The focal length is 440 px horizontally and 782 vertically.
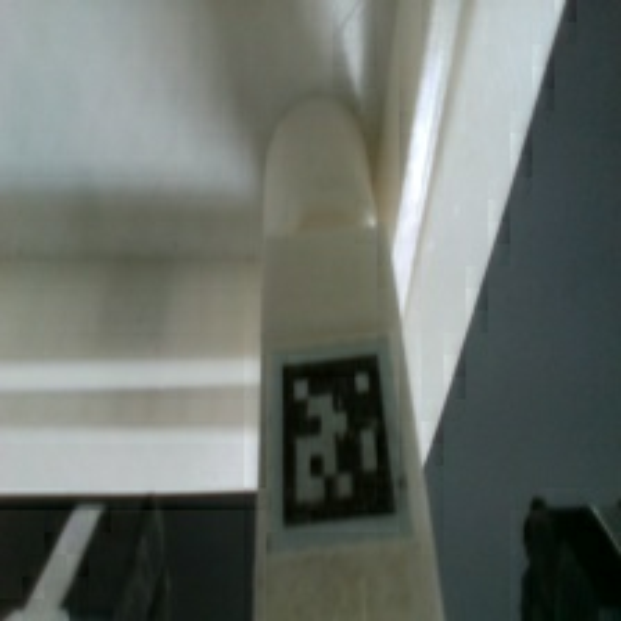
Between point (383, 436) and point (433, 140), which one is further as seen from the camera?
point (433, 140)

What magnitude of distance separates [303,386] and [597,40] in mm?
112

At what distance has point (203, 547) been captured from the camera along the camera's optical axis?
221mm

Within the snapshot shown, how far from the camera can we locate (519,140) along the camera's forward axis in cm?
10.7

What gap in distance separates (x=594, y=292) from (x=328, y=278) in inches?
5.31

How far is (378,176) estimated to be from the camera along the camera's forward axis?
0.427ft

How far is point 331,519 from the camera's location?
74mm

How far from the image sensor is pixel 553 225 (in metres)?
0.159

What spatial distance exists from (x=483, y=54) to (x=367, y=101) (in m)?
0.035

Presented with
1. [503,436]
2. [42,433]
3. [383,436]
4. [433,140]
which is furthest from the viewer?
[503,436]

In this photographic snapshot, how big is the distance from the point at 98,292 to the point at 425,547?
0.342ft

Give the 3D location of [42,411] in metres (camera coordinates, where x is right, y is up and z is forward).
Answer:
(-0.081, -0.018, 0.131)

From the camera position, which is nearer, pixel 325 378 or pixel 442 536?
pixel 325 378

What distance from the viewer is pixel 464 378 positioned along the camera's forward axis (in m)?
0.189

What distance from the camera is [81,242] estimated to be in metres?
0.134

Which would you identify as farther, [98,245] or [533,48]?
[98,245]

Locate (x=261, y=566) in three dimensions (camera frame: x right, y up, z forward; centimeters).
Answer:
(-0.9, -2.4, 7.1)

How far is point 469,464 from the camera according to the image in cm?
21.6

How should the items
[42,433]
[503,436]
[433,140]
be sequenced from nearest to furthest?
[433,140] → [42,433] → [503,436]

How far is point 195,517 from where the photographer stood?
21.0 centimetres

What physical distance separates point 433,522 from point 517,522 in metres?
0.049

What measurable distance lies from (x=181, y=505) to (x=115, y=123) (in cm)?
11.7

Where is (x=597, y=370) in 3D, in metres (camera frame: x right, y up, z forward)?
(0.126, -0.016, 0.196)
